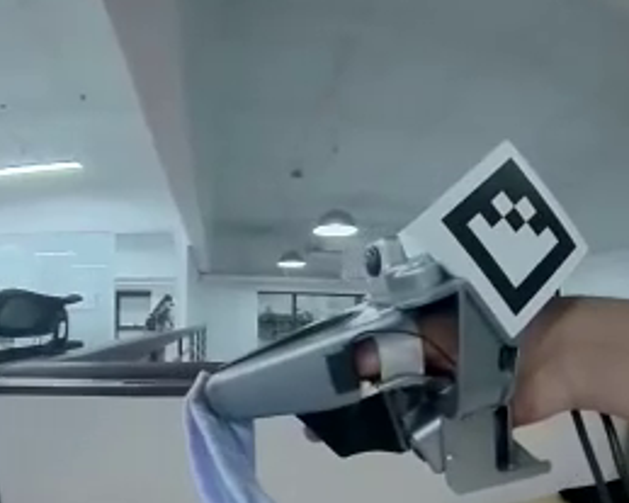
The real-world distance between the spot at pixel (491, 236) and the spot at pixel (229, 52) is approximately 371.8 centimetres.
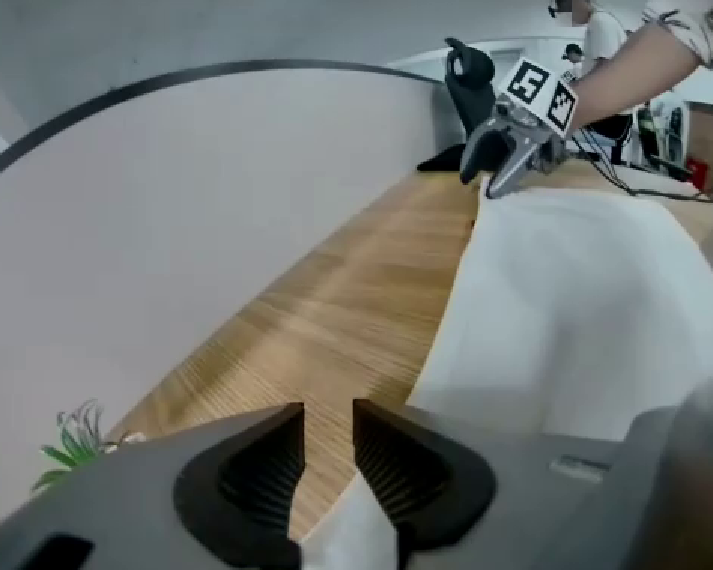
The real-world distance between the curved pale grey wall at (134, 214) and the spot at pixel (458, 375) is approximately 26.5 centimetres.
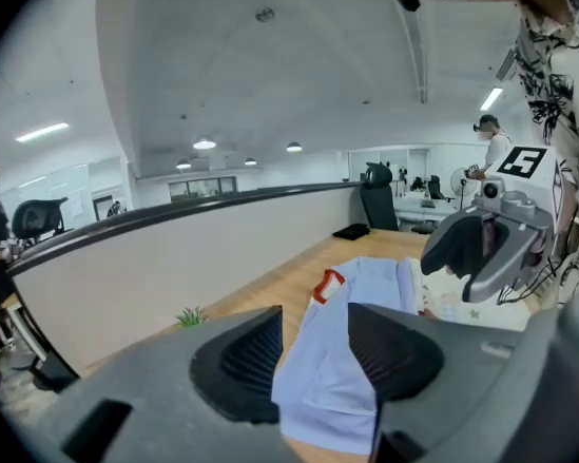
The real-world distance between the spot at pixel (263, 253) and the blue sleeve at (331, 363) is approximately 36.1 centimetres.
